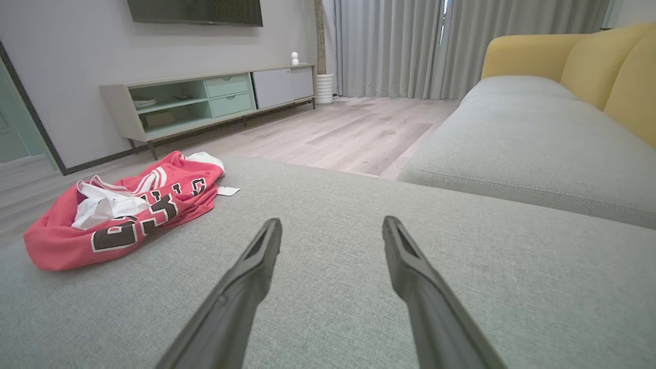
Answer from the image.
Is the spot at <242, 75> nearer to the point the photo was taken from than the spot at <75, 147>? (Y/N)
N

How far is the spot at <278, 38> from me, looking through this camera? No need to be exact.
2.8 m

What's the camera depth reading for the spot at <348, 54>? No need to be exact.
3.6 m

